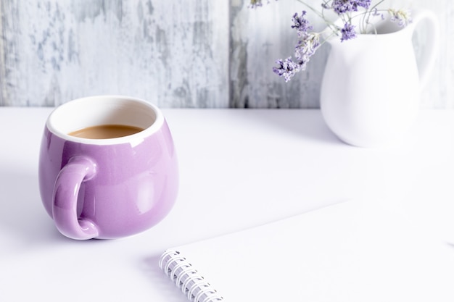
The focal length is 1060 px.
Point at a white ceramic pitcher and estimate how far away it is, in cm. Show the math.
Pixel: (376, 82)
Endpoints: (340, 138), (424, 11)
Apparent size = sqrt((424 - 340)^2 + (138 - 11)^2) = 152 px
Physical size ≈ 14.0 cm
Distance from the camera = focal length * physical size / apparent size = 1060 * 14.0 / 152 = 97.6 cm
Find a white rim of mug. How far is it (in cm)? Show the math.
Pixel: (106, 141)
Endpoints: (46, 122), (163, 121)
Apparent size = sqrt((163 - 46)^2 + (122 - 121)^2) = 117 px
Physical size ≈ 9.1 cm
Distance from the camera = focal length * physical size / apparent size = 1060 * 9.1 / 117 = 82.4 cm
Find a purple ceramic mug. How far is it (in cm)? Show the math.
Pixel: (106, 168)
Endpoints: (91, 237), (124, 97)
Apparent size = sqrt((124 - 91)^2 + (237 - 97)^2) = 144 px
Physical size ≈ 11.1 cm
Distance from the camera = focal length * physical size / apparent size = 1060 * 11.1 / 144 = 81.7 cm
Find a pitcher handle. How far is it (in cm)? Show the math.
Pixel: (428, 44)
Endpoints: (421, 88), (427, 10)
Apparent size = sqrt((427 - 421)^2 + (88 - 10)^2) = 78 px
Physical size ≈ 7.5 cm
Distance from the camera = focal length * physical size / apparent size = 1060 * 7.5 / 78 = 101.9 cm
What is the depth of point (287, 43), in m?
1.062
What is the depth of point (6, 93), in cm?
109.1
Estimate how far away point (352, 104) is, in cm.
96.7
